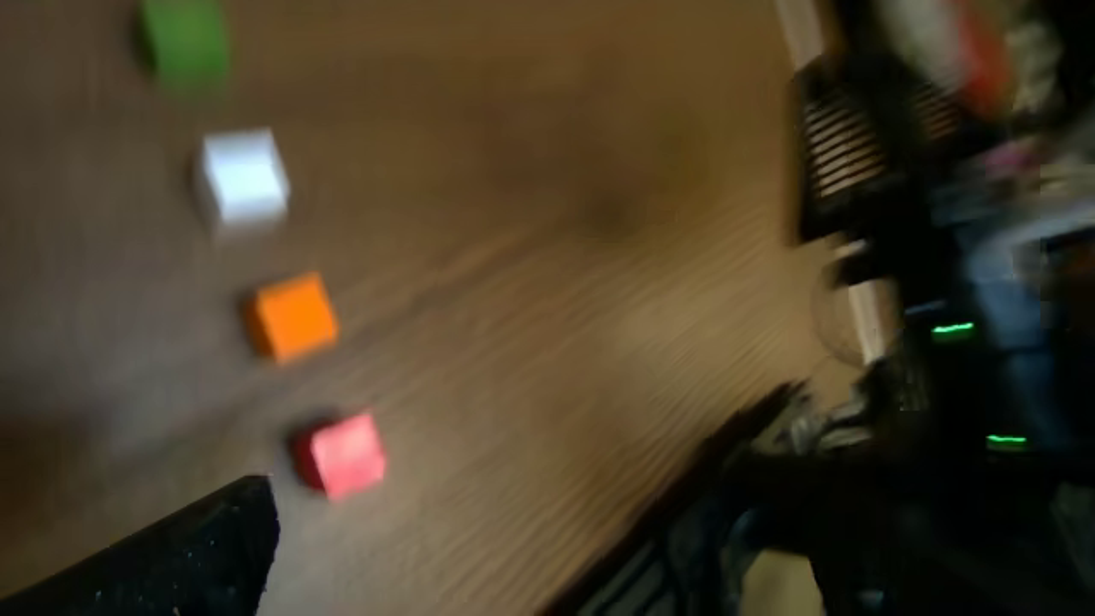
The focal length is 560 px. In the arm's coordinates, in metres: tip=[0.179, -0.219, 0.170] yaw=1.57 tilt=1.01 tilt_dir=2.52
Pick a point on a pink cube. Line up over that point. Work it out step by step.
Pink cube: pixel (344, 452)
Where the gripper would land: (262, 481)
Gap right in the picture ~ 0.025 m
Gap up in the picture ~ 0.013 m
Picture right, in the arm's axes = (cos(yaw), sin(yaw)) = (cos(1.57), sin(1.57)) = (0.001, 1.000)
Picture up, in the arm's axes = (-sin(yaw), cos(yaw)) = (-1.000, 0.001)
Move = gap right * picture right + gap up * picture up = 0.025 * (0.001, 1.000) + 0.013 * (-1.000, 0.001) = (-0.013, 0.025) m
New position = tip + move = (0.179, -0.219) + (-0.013, 0.025) = (0.166, -0.194) m
Distance to move = sqrt((-0.013)**2 + 0.025**2) = 0.028 m
Lined up to begin with (within 0.02 m)? 0.028 >= 0.02, so no
